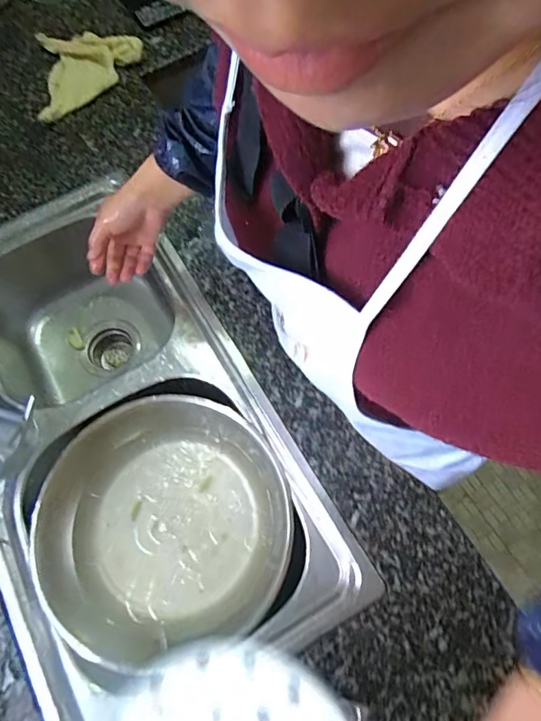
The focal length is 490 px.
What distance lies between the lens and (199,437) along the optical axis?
678 millimetres

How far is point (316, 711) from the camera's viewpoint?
313 millimetres

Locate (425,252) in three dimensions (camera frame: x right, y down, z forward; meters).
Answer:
(0.061, -0.043, 0.192)

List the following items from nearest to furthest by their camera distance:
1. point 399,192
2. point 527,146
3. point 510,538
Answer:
point 527,146 < point 399,192 < point 510,538

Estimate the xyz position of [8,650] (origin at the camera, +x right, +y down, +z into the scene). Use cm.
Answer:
(-28.3, 31.4, 52.8)

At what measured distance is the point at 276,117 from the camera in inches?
8.53

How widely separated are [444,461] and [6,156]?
2.546 ft

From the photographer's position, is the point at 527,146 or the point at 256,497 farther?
the point at 256,497

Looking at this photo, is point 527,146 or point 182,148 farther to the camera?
point 182,148

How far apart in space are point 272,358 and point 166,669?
1.202 feet

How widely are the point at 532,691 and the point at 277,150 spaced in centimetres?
34.6

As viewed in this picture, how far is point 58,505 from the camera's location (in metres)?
0.60

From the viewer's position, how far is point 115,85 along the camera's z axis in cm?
81.2

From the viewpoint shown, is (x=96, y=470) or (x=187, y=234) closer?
(x=96, y=470)

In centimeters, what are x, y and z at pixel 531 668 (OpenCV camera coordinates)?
(16.4, 19.4, 30.7)

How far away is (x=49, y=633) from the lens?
536 millimetres

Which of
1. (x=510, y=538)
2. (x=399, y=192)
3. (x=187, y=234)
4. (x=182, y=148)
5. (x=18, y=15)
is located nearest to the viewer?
(x=399, y=192)

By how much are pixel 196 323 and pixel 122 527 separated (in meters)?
0.28

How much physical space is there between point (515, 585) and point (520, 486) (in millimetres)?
117

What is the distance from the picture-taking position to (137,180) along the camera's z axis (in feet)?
1.82

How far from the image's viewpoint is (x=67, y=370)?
0.81m

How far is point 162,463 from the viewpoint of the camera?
0.67 m

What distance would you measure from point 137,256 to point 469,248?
0.54 metres
